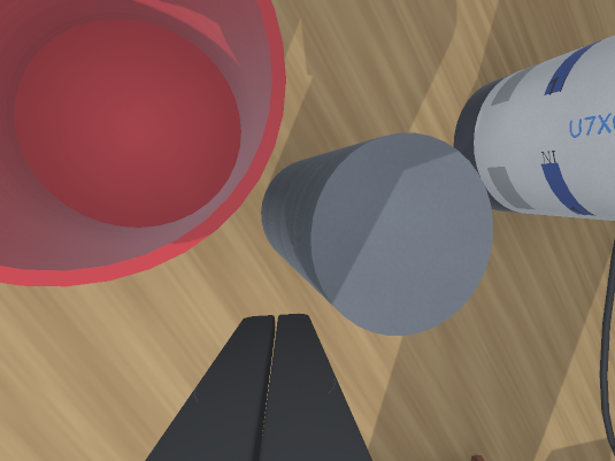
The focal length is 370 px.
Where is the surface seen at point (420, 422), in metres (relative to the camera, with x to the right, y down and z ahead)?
(0.059, 0.099, 0.194)

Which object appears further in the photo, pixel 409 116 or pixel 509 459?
pixel 509 459

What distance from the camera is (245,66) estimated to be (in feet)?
0.355

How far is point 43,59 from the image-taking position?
13.3cm

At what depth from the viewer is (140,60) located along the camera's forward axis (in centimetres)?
14.0

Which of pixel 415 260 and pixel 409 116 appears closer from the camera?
pixel 415 260

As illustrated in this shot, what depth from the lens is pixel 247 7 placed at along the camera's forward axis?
0.267 feet

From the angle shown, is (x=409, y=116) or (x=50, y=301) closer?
(x=50, y=301)

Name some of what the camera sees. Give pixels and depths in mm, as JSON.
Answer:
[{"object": "mug", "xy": [107, 104], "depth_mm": 139}, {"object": "cylinder", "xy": [384, 230], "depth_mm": 86}, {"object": "bottle", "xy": [592, 130], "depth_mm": 113}]

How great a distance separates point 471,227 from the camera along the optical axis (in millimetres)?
92

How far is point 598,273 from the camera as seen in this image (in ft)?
0.704

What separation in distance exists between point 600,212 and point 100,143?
0.183 m

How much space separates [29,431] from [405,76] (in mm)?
212

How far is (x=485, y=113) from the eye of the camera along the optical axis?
16.1cm

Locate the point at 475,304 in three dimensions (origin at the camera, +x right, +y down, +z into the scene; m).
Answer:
(0.089, 0.039, 0.195)

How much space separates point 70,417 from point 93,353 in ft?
0.086

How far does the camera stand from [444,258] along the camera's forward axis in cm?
9.1

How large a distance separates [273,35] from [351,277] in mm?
55
